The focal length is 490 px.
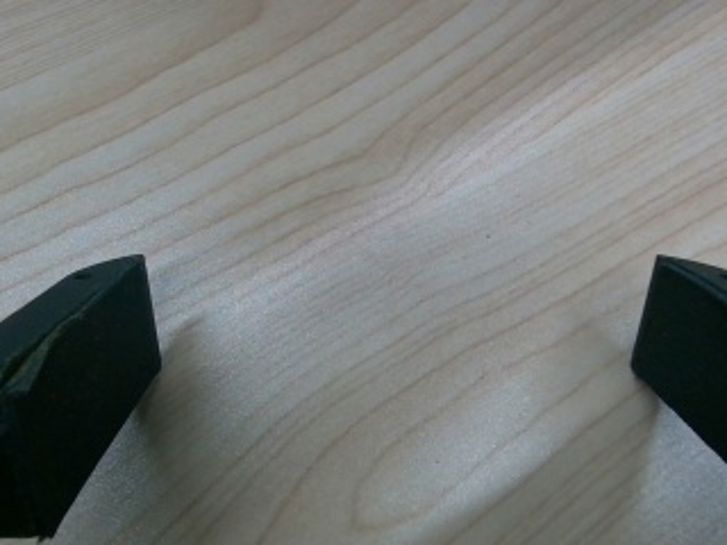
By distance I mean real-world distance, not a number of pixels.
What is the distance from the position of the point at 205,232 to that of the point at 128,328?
6.2 centimetres

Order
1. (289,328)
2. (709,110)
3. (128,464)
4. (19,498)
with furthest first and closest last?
1. (709,110)
2. (289,328)
3. (128,464)
4. (19,498)

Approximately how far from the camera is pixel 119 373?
0.084 m

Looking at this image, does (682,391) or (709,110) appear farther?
(709,110)

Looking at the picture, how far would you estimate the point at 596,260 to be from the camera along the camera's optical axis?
0.146m

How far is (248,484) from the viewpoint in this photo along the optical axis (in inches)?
4.69

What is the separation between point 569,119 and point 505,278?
0.063 metres

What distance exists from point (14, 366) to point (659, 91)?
0.648 ft

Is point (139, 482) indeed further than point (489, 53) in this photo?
No

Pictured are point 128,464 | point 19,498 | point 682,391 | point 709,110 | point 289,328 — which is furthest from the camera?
point 709,110

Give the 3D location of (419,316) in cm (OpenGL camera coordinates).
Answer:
(1.5, -1.2, -13.7)

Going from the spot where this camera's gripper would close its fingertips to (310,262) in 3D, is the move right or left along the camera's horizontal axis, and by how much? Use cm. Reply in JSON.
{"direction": "left", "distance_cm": 2.3}

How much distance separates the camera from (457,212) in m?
0.150

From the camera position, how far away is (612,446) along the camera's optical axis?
0.126 meters

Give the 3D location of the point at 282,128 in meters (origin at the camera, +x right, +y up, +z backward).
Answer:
(-0.026, 0.047, -0.159)

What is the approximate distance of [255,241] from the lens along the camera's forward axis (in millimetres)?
144

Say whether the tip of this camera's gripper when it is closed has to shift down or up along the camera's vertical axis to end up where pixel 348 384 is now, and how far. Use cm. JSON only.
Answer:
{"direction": "down", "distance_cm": 2.2}

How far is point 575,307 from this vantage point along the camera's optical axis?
0.460ft

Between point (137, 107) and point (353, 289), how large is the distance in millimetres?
95

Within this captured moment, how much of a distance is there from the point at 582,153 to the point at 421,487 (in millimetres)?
114

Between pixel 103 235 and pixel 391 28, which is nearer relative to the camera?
pixel 103 235

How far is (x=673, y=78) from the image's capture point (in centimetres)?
17.3

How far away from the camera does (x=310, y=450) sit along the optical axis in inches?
4.83

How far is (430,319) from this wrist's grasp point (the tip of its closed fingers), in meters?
0.026

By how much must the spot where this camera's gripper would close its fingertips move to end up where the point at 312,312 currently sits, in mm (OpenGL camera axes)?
(-22, -3, -23)

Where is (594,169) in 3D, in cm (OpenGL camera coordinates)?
(7.3, 3.3, -15.8)

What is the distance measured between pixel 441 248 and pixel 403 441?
0.055m
